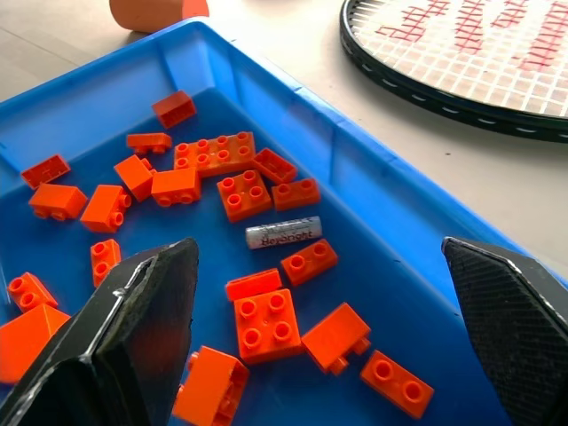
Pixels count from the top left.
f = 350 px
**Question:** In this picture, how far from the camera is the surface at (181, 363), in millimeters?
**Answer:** About 81 millimeters from the camera.

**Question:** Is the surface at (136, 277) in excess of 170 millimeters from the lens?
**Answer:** no

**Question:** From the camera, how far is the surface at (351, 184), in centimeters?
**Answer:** 19.9 centimeters.

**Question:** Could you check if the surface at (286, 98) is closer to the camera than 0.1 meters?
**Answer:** no

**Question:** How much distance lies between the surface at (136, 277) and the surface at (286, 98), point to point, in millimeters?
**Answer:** It's about 167 millimeters.

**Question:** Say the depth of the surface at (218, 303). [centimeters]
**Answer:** 19.2 centimeters, roughly.

